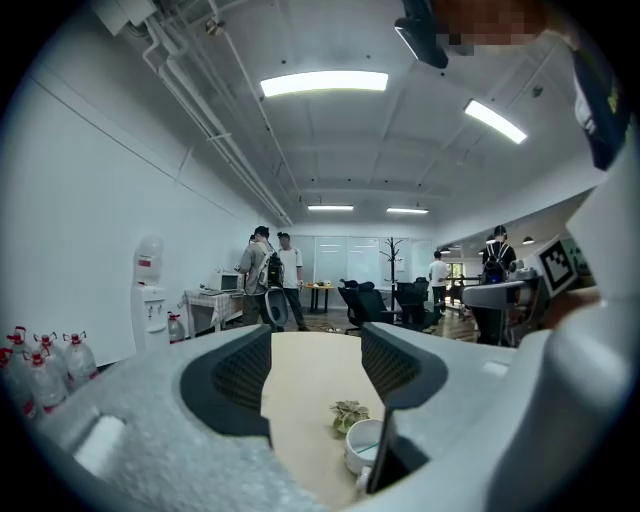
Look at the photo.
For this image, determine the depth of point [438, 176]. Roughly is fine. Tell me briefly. Close to 330 centimetres.
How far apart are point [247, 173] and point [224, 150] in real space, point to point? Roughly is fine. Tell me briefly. approx 65 centimetres
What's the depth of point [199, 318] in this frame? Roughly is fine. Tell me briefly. Close to 180 centimetres.
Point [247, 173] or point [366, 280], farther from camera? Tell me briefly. Probably point [366, 280].
